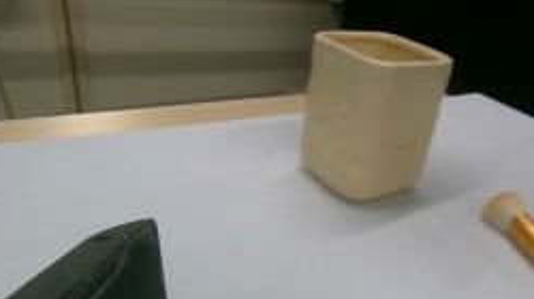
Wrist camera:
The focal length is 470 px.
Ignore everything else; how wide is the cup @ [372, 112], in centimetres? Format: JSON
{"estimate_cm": 10}
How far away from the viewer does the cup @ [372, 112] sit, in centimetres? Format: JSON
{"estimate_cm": 31}
